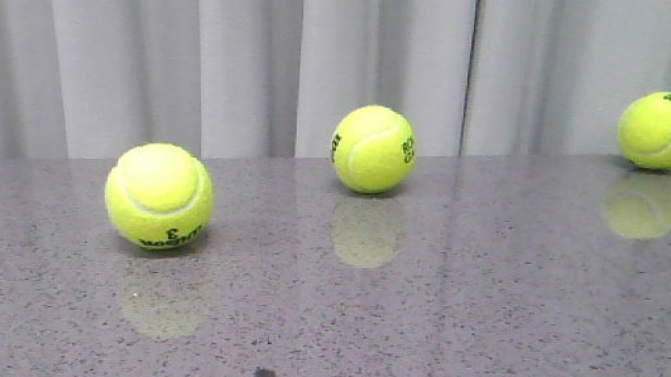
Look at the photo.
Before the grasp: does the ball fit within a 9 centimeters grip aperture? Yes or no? Yes.
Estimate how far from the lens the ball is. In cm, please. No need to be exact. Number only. 38
